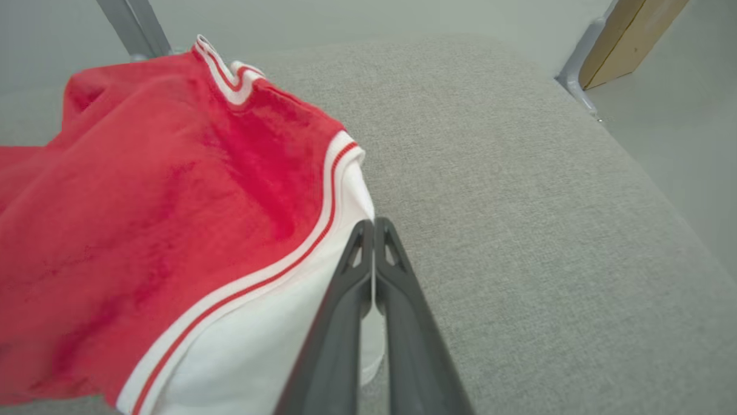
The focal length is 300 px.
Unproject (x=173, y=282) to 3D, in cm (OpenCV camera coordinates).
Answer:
(-10.5, 4.0, 15.7)

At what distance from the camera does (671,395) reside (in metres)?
0.171

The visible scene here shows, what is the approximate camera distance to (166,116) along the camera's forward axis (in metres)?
0.174

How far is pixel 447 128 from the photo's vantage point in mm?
265

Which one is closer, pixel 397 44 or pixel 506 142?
pixel 506 142

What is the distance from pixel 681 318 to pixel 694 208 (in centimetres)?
83.2

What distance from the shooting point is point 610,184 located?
251 mm

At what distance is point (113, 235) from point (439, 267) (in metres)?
0.186

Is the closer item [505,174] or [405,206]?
[405,206]

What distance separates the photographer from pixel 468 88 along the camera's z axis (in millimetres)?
304

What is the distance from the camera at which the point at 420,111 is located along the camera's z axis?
274mm

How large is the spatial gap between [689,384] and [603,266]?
81mm

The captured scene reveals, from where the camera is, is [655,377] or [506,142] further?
[506,142]

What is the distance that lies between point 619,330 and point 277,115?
9.90 inches

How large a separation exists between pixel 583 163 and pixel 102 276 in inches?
13.87

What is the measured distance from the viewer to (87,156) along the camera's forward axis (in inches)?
5.95

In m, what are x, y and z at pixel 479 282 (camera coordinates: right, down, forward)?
(0.070, 0.047, 0.192)

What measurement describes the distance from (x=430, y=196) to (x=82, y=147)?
213mm

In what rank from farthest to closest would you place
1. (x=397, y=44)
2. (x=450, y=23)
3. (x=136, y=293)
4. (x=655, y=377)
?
1. (x=450, y=23)
2. (x=397, y=44)
3. (x=655, y=377)
4. (x=136, y=293)

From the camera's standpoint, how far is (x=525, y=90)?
12.43 inches

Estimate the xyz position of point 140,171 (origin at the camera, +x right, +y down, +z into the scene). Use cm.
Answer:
(-12.4, -2.0, 15.7)

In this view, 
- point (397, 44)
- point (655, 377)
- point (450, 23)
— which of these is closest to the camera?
point (655, 377)

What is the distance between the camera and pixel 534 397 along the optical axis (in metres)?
0.164
